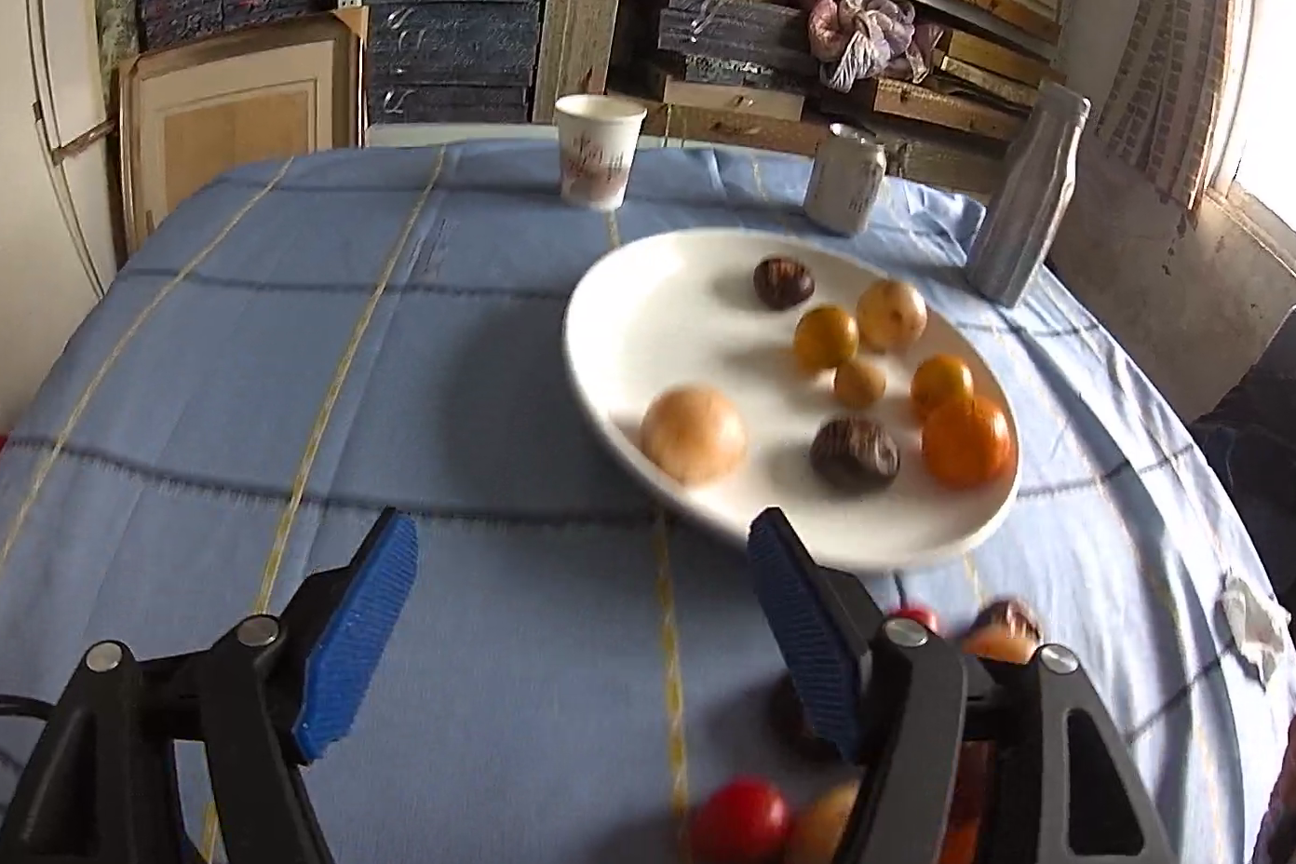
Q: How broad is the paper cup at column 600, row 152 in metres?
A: 0.062
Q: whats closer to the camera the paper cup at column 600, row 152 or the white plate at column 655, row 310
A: white plate
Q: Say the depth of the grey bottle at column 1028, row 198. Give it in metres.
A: 0.364
